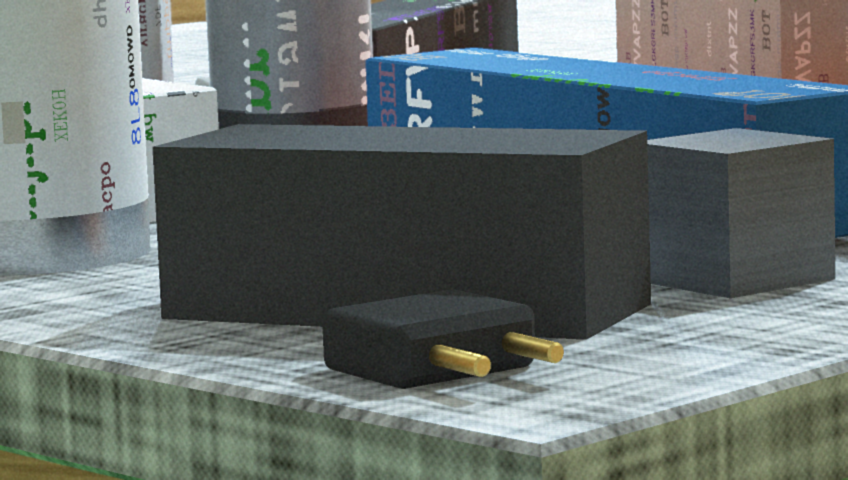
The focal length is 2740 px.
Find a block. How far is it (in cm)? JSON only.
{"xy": [403, 221], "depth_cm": 63.4}
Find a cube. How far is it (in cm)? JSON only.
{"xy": [741, 211], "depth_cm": 66.3}
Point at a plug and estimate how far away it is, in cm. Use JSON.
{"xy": [432, 338], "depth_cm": 57.5}
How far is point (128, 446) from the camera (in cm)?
61.3
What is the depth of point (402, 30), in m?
1.05
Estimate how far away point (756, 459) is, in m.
0.57
